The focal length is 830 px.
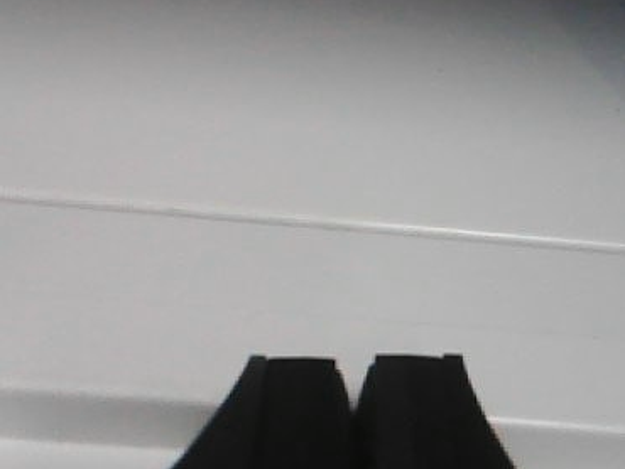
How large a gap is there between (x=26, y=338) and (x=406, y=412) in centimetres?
7.4

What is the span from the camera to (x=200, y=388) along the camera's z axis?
13.9 cm

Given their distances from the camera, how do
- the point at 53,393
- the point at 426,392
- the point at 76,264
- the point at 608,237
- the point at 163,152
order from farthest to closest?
the point at 163,152
the point at 608,237
the point at 76,264
the point at 53,393
the point at 426,392

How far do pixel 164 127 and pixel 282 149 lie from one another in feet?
0.107

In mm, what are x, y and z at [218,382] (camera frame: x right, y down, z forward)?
(-15, 24, 141)

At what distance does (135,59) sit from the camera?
0.868 feet

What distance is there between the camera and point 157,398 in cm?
13.6

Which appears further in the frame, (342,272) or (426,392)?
(342,272)

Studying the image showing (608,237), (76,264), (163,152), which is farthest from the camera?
(163,152)

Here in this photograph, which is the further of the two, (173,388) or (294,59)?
(294,59)

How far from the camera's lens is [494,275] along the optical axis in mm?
173

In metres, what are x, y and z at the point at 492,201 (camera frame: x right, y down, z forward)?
(0.044, -0.008, 0.203)

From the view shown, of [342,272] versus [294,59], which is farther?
[294,59]

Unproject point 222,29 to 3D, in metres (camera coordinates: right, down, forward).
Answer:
(-0.032, -0.073, 0.298)

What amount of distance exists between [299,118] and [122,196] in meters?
0.065

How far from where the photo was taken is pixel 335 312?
15.9 cm

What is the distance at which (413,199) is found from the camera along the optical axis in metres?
0.201

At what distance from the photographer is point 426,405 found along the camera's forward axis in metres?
0.104

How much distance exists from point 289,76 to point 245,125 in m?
0.041

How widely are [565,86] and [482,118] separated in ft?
0.145

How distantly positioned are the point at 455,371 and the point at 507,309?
0.180ft

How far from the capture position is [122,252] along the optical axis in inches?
6.73

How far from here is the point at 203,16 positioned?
30.7cm
